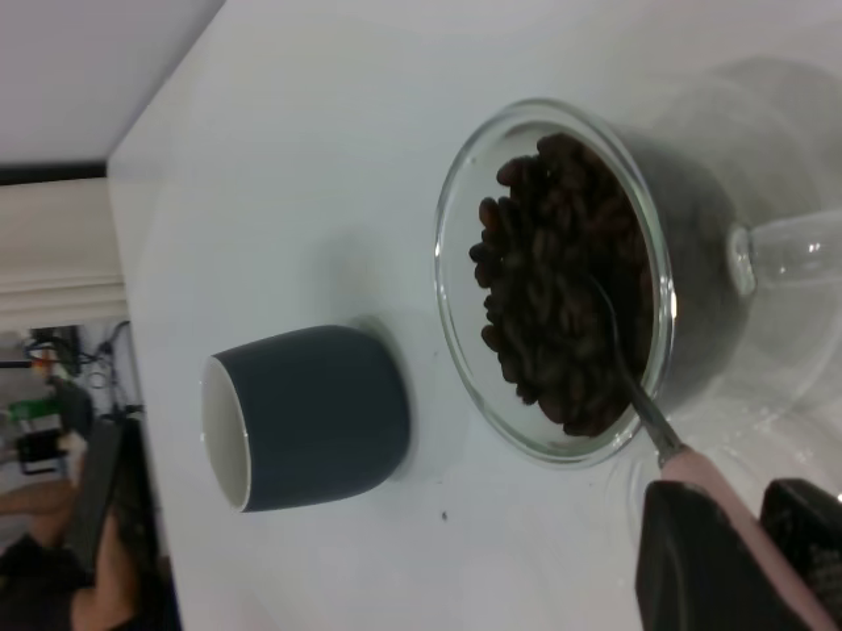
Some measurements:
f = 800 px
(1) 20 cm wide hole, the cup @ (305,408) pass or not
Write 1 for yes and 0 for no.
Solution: 1
